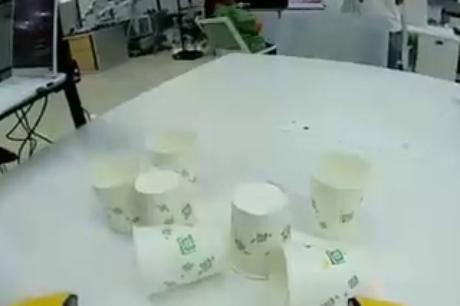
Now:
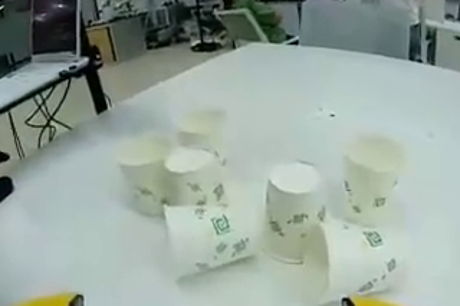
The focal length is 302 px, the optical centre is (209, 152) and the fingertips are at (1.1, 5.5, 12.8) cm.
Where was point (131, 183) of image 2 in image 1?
[103, 203]
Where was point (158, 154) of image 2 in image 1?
[129, 176]
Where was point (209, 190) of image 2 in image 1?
[176, 210]
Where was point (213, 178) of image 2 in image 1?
[181, 199]
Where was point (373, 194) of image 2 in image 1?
[339, 211]
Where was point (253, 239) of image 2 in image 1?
[219, 258]
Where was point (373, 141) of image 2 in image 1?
[339, 159]
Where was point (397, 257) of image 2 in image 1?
[359, 274]
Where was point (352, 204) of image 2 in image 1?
[319, 220]
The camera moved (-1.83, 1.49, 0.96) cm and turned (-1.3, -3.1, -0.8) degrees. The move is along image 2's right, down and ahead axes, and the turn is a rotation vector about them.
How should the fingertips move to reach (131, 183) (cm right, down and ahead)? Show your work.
In image 1: (103, 203)
Lens distortion: too large to triangulate
Estimated depth: about 35.0 cm
Right of the camera: about -9.3 cm
Down from the camera: about 3.6 cm
Offset = (right, down, depth) - fingertips = (-9.3, 3.6, 35.0) - (1.1, 5.5, 12.8) = (-10.4, -1.9, 22.2) cm
Between the fingers? no
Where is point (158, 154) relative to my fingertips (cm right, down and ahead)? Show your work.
In image 1: (129, 176)
Lens distortion: too large to triangulate
Estimated depth: about 34.0 cm
Right of the camera = (x - centre x) * depth / focal length = (158 - 209) * 34.0 / 302 = -5.7 cm
Down from the camera = (y - centre y) * depth / focal length = (154 - 152) * 34.0 / 302 = 0.2 cm
Offset = (right, down, depth) - fingertips = (-5.7, 0.2, 34.0) - (1.1, 5.5, 12.8) = (-6.8, -5.3, 21.2) cm
Between the fingers? no
